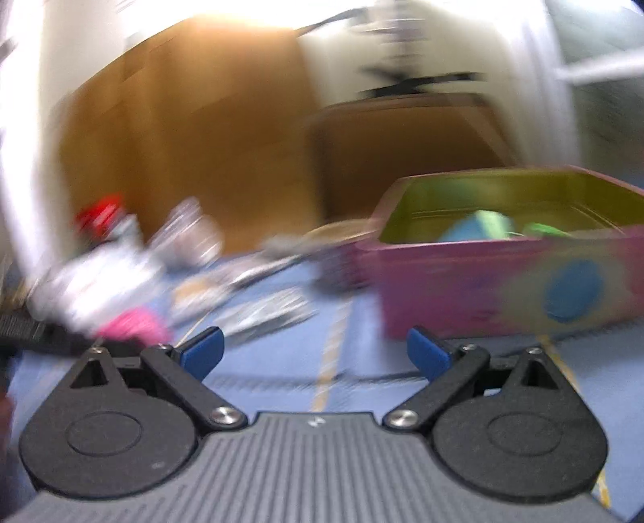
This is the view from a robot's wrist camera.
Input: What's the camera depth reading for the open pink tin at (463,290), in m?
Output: 0.172 m
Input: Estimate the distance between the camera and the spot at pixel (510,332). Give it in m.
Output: 0.168 m
